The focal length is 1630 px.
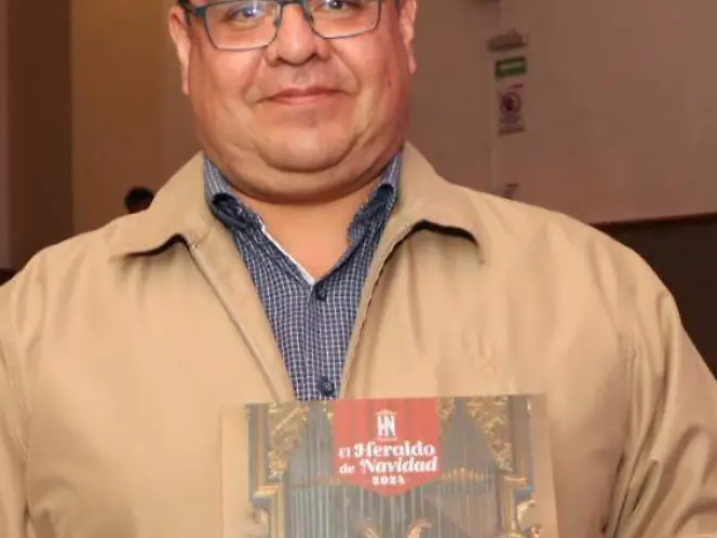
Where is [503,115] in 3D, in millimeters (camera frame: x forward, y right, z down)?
(9754, 864, -914)

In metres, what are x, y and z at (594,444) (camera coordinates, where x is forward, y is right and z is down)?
(1.27, 0.18, 0.14)

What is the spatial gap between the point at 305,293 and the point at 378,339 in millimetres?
81

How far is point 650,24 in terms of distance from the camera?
8.93 m

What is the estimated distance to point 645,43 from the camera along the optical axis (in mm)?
8974

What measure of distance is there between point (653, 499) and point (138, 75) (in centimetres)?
1044

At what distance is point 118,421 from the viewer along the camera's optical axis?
48.3 inches

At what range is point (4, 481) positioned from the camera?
1275 mm

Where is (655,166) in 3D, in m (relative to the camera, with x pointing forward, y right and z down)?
(8.97, 1.63, -0.56)

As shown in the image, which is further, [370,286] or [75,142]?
[75,142]

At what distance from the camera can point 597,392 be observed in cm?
128

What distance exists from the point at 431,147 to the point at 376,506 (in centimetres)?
905

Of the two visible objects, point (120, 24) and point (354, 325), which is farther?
point (120, 24)

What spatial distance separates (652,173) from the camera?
8988mm

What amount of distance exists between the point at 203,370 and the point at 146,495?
0.34 feet

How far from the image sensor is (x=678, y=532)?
1330 millimetres

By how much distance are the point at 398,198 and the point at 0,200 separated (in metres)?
10.7

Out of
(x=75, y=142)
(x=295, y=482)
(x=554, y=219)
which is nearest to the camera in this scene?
(x=295, y=482)

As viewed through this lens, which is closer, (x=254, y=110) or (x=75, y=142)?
(x=254, y=110)

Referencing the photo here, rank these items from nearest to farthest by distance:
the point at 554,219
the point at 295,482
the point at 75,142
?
the point at 295,482
the point at 554,219
the point at 75,142

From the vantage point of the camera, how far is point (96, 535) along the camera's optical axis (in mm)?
1226

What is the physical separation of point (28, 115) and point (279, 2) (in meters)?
10.5

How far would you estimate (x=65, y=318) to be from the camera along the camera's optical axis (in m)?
1.28
